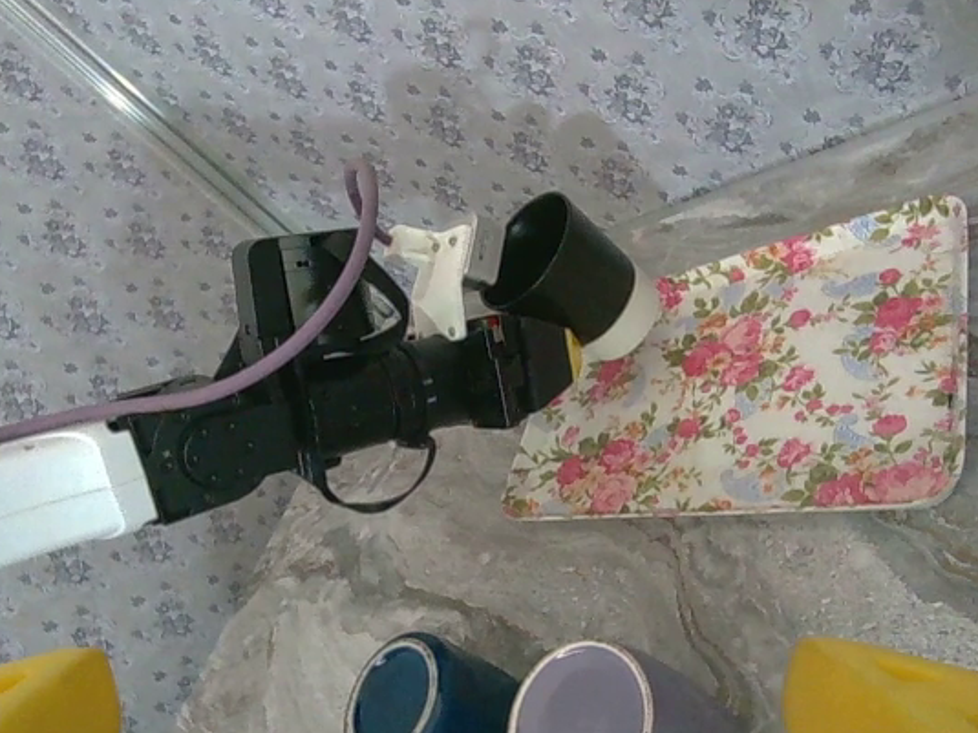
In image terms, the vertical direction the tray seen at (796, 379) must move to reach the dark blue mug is down.
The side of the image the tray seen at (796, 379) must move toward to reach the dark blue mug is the left.
